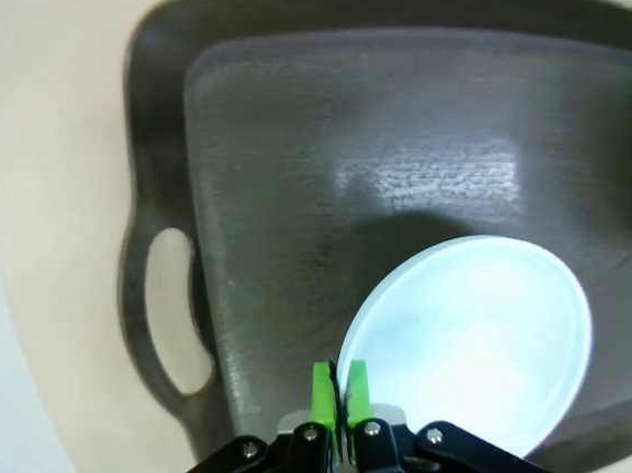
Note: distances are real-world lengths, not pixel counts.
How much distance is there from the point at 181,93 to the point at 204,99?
0.037 ft

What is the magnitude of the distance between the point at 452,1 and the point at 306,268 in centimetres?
15.2

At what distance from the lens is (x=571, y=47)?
7.00 inches

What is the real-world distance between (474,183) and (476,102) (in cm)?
4.1

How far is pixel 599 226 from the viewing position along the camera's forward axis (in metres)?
0.205

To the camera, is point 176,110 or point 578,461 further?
point 578,461

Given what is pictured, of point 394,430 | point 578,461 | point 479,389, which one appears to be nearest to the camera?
point 394,430

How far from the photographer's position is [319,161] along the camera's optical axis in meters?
0.181

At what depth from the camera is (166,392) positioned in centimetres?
19.7

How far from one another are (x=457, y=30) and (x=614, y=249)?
17.0 centimetres

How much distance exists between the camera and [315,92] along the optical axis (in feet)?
0.572

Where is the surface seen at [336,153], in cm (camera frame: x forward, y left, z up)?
(18.1, -0.9, 3.8)

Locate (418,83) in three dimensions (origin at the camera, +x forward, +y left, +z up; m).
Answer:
(0.176, -0.048, 0.072)

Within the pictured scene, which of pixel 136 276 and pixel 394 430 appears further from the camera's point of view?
pixel 136 276

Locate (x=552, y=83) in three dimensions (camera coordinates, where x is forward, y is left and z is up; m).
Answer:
(0.181, -0.128, 0.083)

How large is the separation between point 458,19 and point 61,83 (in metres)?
0.196

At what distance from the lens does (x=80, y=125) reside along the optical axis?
0.164m

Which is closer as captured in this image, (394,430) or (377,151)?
(394,430)

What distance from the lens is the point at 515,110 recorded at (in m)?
0.183

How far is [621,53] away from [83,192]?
0.315 metres

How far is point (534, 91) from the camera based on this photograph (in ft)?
0.595

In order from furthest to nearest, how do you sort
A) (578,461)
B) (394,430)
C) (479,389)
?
(578,461)
(479,389)
(394,430)

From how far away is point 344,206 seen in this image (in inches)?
7.36
